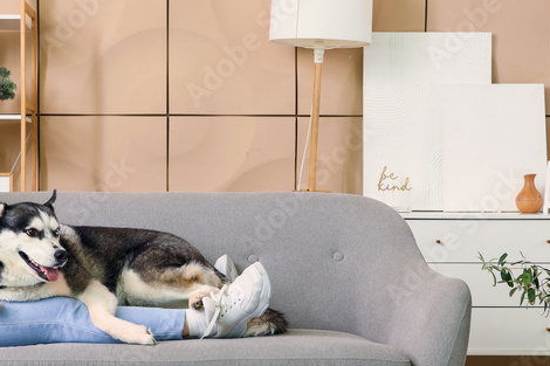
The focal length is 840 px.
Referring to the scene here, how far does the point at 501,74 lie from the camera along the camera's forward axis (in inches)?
164

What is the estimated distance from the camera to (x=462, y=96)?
408 centimetres

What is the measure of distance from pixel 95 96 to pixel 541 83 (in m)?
2.11

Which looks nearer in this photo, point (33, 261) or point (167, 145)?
point (33, 261)

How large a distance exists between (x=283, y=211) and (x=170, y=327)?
73 centimetres

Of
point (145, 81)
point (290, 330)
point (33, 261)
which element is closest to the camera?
point (33, 261)

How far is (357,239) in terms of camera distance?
2774mm

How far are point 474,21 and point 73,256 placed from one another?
255 centimetres

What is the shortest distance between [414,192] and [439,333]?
189cm

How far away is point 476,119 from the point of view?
13.4 ft

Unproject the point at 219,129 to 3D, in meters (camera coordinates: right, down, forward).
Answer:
(-0.27, -0.25, 4.00)

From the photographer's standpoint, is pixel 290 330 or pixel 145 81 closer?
pixel 290 330

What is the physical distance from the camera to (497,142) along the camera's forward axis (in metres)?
4.07

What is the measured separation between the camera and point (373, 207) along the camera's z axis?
9.35 feet

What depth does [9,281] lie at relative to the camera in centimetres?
218

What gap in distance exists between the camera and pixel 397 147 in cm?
406

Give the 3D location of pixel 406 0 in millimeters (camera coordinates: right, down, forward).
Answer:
(611, -858, 4116)

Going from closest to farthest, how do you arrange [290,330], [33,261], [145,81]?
1. [33,261]
2. [290,330]
3. [145,81]

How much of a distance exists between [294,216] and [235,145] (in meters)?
1.25

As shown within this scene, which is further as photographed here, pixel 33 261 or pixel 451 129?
pixel 451 129

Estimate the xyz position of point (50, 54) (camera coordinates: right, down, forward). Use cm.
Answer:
(-106, -61, 391)

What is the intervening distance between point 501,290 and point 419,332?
153 cm

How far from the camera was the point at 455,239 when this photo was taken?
3.66m
